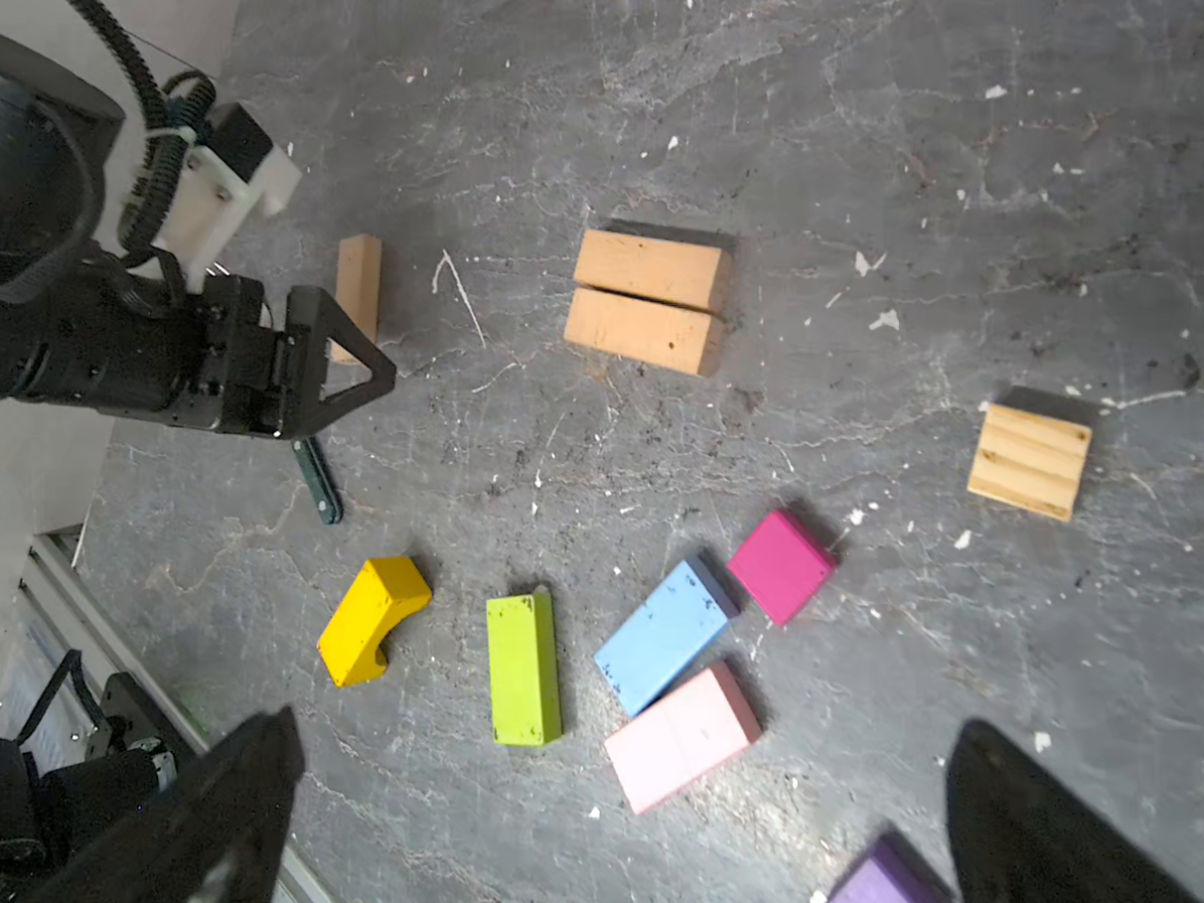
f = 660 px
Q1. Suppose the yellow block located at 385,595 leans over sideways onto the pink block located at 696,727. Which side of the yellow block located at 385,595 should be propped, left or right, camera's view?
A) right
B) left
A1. A

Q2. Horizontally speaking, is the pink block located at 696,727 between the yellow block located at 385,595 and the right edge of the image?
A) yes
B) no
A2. A

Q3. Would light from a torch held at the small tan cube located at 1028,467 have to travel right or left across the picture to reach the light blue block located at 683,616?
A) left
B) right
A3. A

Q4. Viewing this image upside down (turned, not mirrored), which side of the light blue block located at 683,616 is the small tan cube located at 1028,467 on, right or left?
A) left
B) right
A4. A

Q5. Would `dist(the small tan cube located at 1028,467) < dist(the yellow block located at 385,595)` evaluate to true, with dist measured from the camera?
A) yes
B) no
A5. A

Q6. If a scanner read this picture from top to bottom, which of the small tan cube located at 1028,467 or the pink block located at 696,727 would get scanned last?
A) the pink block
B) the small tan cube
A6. A

